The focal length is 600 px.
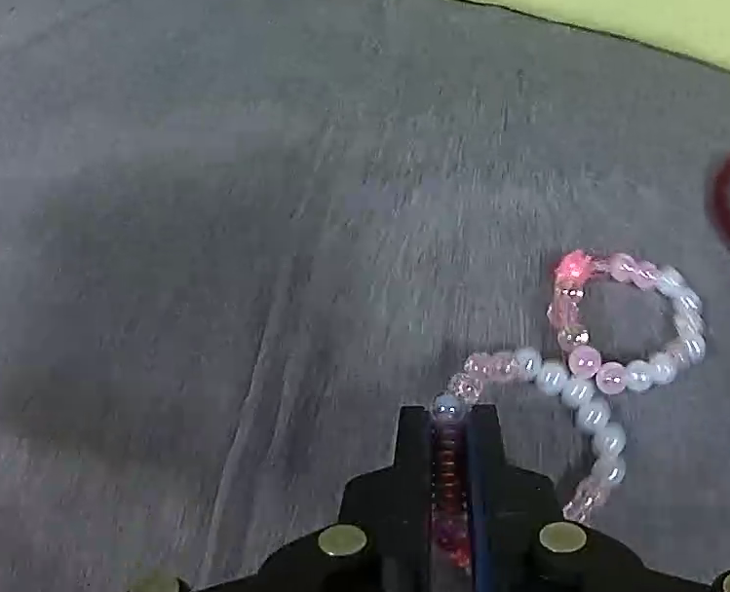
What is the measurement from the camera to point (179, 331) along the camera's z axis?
0.15 meters

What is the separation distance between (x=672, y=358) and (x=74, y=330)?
0.16 meters

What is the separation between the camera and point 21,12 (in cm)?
21.9

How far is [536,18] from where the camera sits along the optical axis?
229mm

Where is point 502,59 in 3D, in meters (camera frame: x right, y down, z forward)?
(0.050, -0.089, 0.208)

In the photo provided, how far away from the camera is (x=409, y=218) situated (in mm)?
170

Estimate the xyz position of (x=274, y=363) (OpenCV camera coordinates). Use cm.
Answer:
(-2.3, 1.7, 14.8)

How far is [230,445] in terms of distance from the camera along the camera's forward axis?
137 mm

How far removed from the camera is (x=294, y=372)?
14.7 cm

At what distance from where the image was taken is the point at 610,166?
182 mm

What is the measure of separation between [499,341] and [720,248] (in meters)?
0.08

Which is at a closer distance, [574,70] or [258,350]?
[258,350]

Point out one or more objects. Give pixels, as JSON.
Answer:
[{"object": "pink-and-white bead strand", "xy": [620, 346]}]

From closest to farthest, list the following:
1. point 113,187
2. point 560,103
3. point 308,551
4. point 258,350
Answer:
point 308,551 → point 258,350 → point 113,187 → point 560,103

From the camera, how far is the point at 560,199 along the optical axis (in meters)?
0.17

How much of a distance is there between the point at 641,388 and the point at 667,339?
1.9 cm

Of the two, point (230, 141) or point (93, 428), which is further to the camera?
point (230, 141)

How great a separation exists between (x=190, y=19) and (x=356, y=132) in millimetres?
95
